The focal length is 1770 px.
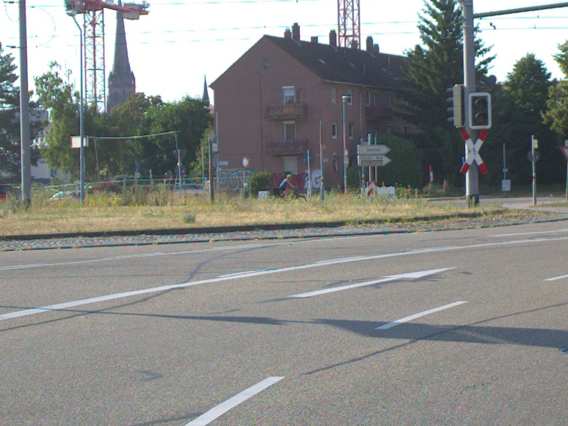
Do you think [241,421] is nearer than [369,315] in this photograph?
Yes

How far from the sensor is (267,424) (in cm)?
1053

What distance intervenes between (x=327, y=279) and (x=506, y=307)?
4366 mm

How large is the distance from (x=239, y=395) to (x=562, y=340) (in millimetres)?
4356

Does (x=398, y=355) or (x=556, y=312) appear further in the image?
(x=556, y=312)

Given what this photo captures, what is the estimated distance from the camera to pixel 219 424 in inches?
416

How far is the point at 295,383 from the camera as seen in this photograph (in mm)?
12470

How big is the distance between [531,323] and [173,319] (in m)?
3.57

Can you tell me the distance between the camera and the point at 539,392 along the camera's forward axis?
11.9 meters

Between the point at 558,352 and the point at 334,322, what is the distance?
3.21 m

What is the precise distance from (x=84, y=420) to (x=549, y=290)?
35.2ft

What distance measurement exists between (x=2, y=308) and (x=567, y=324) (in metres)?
6.15

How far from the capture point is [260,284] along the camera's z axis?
21925 millimetres

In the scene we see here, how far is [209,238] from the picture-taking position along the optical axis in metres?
31.9

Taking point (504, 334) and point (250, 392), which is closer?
point (250, 392)

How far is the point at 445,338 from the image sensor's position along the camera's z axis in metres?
15.5

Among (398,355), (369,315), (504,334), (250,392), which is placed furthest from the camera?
(369,315)

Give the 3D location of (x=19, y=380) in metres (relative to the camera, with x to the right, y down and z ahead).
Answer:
(-1.91, 1.20, 12.83)

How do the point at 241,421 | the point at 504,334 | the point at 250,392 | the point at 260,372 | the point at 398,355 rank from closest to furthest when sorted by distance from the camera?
the point at 241,421, the point at 250,392, the point at 260,372, the point at 398,355, the point at 504,334

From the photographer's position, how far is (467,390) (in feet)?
39.6

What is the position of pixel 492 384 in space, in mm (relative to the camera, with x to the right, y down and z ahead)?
(1448, 1190, 12366)

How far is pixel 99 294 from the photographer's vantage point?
20390 mm

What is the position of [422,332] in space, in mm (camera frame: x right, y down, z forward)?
(1263, 1083, 16186)
